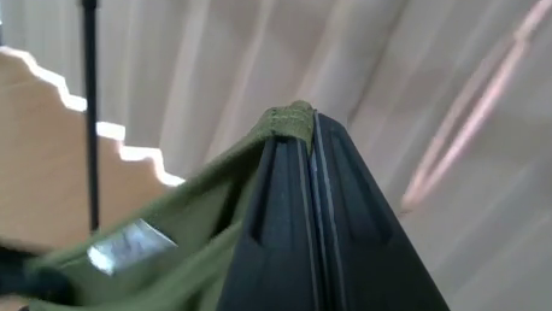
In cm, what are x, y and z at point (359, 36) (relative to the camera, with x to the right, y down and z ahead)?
(15.8, -22.2, 71.9)

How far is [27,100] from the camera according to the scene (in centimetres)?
140.8

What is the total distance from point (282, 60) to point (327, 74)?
0.451 ft

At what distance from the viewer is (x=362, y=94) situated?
80.3cm

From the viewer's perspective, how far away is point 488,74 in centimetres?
64.1

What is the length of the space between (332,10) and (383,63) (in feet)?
0.46

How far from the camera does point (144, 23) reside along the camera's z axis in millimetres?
1051

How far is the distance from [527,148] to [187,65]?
0.79 meters

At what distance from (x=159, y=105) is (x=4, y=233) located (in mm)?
534

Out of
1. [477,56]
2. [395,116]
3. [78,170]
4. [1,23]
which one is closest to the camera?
[477,56]

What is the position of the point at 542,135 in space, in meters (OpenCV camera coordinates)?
(0.441, -0.033, 0.632)

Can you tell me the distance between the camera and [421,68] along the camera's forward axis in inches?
27.64

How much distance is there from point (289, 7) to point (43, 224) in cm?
88.8

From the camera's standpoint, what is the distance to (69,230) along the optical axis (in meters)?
1.10

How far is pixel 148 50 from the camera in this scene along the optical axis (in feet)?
3.58

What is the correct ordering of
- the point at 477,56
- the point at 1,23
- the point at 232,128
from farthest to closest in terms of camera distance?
the point at 1,23
the point at 232,128
the point at 477,56

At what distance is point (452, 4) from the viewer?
627mm

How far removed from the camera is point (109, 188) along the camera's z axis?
123.6 cm

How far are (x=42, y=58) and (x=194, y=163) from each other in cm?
76.8

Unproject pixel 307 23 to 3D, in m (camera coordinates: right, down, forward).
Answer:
(0.067, -0.269, 0.785)

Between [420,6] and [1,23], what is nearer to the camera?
[420,6]

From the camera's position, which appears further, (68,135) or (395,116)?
(68,135)

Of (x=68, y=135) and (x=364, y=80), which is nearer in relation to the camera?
(x=364, y=80)
